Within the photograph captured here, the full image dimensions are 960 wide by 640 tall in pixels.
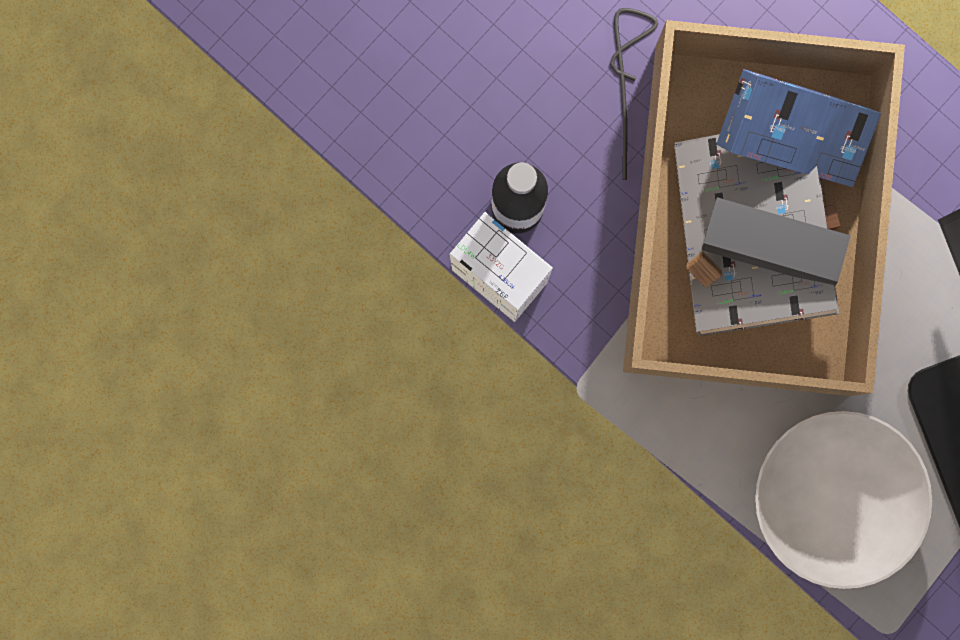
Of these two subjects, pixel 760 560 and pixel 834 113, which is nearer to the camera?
pixel 834 113

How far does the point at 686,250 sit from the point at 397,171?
0.344m

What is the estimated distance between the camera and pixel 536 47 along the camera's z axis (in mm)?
2047

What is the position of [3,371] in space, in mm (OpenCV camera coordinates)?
(-761, 82, 2829)

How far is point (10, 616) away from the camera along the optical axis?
2.801m

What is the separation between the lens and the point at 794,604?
2801mm

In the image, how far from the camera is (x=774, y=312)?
75.82 inches

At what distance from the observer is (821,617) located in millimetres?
2799

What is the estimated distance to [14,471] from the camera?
2817 mm

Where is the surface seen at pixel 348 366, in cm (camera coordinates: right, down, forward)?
(-21.0, 7.4, 282.8)

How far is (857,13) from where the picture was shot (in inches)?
80.66

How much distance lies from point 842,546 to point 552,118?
1.928 ft

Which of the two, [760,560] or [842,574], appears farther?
[760,560]

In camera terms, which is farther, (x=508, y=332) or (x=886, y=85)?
(x=508, y=332)

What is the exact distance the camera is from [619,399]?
6.615 ft

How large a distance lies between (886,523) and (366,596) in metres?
1.051

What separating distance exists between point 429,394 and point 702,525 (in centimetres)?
48.1
